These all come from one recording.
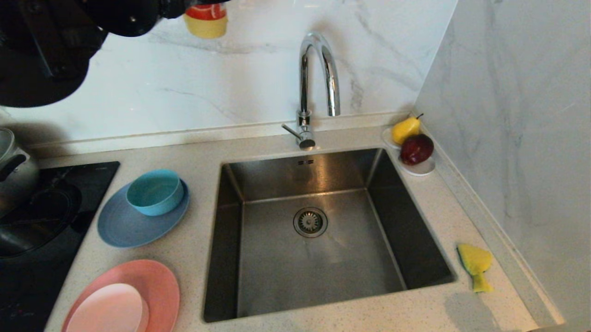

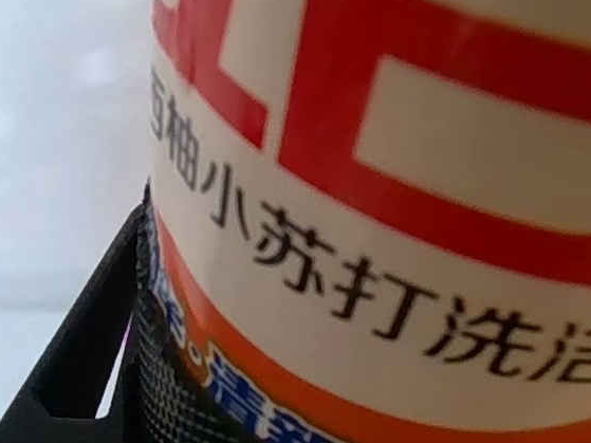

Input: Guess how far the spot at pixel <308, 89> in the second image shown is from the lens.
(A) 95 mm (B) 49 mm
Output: B
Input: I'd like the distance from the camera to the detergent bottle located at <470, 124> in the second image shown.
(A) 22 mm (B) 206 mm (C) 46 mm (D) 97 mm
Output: C
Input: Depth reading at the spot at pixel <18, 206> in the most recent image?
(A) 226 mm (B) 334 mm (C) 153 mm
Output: B
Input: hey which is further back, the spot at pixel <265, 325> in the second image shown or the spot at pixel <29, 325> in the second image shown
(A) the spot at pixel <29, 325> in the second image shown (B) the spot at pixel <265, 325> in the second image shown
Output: A
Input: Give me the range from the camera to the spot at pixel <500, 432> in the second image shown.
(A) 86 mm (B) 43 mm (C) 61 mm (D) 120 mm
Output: C
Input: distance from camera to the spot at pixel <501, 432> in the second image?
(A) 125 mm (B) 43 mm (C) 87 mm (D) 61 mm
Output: D
